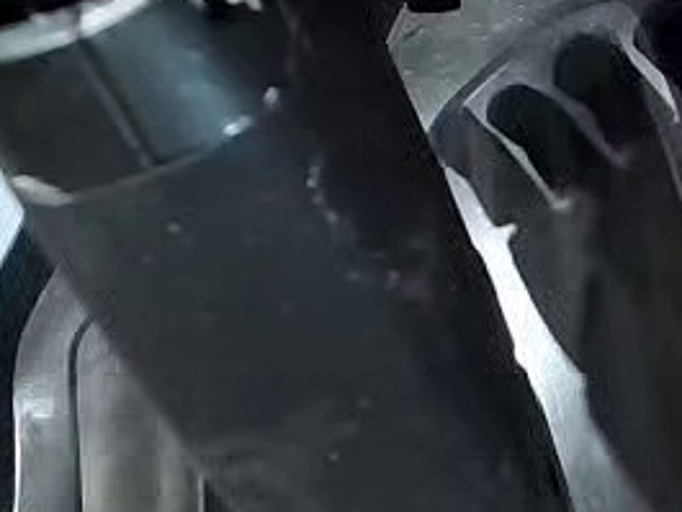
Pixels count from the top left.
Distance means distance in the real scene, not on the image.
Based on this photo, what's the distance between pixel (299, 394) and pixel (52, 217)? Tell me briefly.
Best guess: 0.025 m.
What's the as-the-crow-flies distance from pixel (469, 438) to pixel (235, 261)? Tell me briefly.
It comes to 0.032 m.
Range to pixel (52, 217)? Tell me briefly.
It's about 0.060 m away.
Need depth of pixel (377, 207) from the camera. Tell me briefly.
About 0.064 m.
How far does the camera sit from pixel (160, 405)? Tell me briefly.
Looks like 0.071 m.
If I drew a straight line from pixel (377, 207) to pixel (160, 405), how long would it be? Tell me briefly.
About 0.026 m.
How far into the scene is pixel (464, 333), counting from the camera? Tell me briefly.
The depth is 0.074 m.
